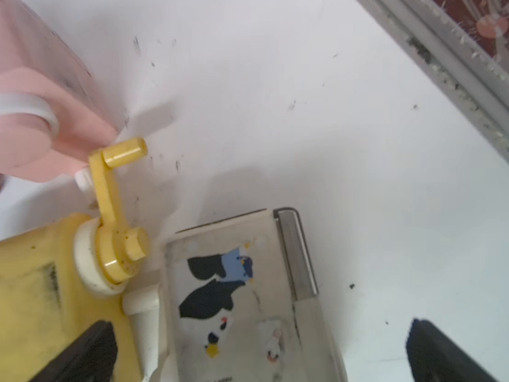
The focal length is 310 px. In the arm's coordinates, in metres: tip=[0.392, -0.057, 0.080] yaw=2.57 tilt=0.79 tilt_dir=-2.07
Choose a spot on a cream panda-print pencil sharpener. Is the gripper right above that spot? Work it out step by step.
Cream panda-print pencil sharpener: at (248, 377)
Going straight down, the gripper lands at: (268, 324)
Gap right in the picture ≈ -0.007 m
Gap up in the picture ≈ -0.017 m
Picture right, in the arm's axes = (cos(yaw), sin(yaw)) = (cos(2.57), sin(2.57)) = (-0.841, 0.541)
Picture up, in the arm's axes = (-sin(yaw), cos(yaw)) = (-0.541, -0.841)
Move = gap right × picture right + gap up × picture up = -0.007 × (-0.841, 0.541) + (-0.017) × (-0.541, -0.841) = (0.015, 0.011) m
Target = tip + move = (0.392, -0.057) + (0.015, 0.011) = (0.407, -0.046) m
Length of the move = √(0.015² + 0.011²) = 0.019 m
Lined up (within 0.02 m)? 0.019 < 0.02, so yes
